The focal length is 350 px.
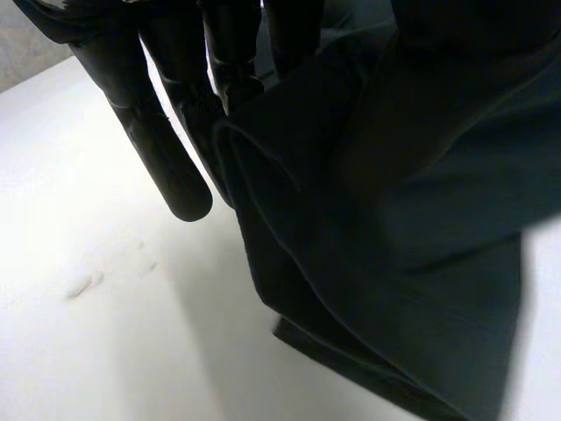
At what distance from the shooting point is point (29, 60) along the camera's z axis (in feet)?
1.92

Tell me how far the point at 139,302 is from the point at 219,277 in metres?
0.05

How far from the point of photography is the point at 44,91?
0.52 m

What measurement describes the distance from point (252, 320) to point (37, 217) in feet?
0.76

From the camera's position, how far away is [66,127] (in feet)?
1.32

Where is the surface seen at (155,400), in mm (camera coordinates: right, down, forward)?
(-60, 90, 164)

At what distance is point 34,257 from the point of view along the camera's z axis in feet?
0.84

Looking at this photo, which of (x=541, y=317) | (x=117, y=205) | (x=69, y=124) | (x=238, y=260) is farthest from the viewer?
(x=69, y=124)

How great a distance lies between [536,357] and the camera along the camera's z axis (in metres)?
0.14

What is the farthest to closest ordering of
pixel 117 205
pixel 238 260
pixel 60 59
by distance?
pixel 60 59, pixel 117 205, pixel 238 260

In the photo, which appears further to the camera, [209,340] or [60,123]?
[60,123]

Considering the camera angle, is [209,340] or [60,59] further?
[60,59]

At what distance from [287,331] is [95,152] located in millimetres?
279

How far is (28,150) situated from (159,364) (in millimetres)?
346

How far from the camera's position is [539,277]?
0.15 m

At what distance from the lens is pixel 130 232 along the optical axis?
0.24 meters

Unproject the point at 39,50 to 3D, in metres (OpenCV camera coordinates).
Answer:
(-0.416, -0.280, 0.586)

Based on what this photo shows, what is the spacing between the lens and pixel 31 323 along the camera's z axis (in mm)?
214

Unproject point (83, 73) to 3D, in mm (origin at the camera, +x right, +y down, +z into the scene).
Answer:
(-304, -216, 525)

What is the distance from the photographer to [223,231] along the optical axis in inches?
8.73

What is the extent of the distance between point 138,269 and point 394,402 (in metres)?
0.17
